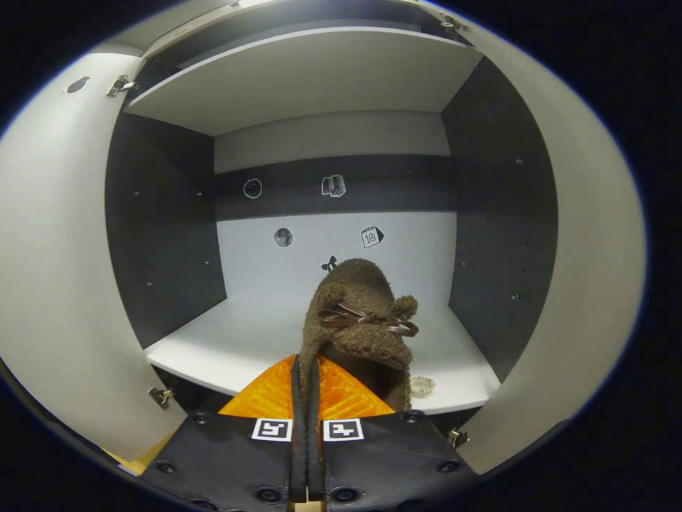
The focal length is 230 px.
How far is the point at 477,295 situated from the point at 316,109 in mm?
460

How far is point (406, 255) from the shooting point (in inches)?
16.71

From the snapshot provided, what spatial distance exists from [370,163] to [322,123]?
5.29 inches

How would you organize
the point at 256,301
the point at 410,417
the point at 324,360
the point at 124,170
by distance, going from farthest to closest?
1. the point at 256,301
2. the point at 124,170
3. the point at 324,360
4. the point at 410,417

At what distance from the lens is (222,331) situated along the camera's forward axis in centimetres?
33.6

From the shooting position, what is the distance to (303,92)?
0.918ft

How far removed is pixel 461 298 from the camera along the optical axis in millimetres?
364

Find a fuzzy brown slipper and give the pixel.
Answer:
(362,323)

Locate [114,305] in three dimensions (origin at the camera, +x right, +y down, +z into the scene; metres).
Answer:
(-0.293, 0.074, 0.180)

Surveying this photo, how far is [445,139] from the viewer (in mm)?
354

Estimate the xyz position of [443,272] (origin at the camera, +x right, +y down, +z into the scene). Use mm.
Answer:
(205, 36, 420)

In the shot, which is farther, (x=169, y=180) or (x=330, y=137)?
(x=330, y=137)

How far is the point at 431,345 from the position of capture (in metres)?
0.301

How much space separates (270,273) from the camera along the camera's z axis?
462 millimetres

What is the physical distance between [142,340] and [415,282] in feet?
1.622

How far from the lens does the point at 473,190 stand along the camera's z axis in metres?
0.295

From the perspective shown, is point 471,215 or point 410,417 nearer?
point 410,417

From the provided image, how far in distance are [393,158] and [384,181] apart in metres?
0.054
